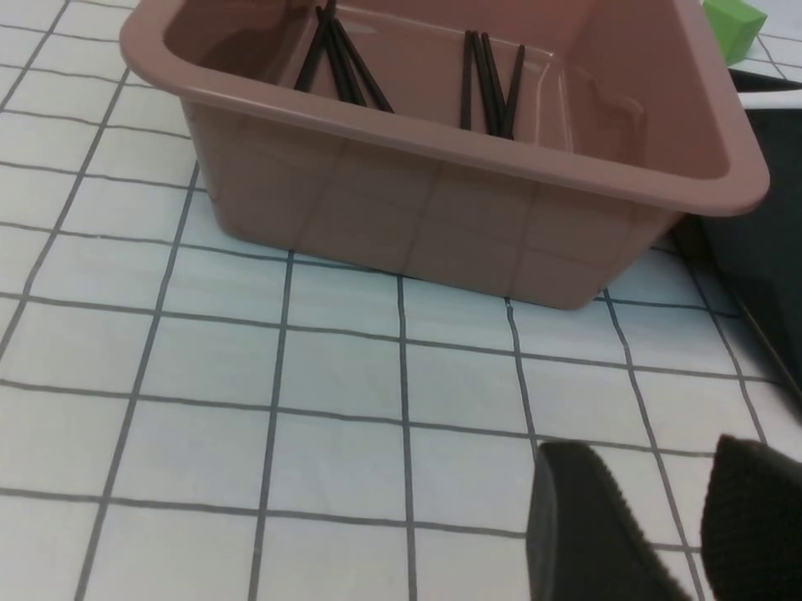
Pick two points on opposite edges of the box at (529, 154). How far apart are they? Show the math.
Physical size ~ 19.4 cm
Edges: (196, 154), (762, 154)
Size in the image = 762 - 196 = 566 px
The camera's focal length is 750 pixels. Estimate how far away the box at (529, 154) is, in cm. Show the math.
Distance = focal length * physical size / size in the image = 750 * 19.4 / 566 = 25.7 cm
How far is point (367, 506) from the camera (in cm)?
23.6
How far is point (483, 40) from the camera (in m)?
0.469
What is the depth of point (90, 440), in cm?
23.6
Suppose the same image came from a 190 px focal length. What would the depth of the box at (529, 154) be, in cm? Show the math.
Distance = focal length * physical size / size in the image = 190 * 19.4 / 566 = 6.5 cm
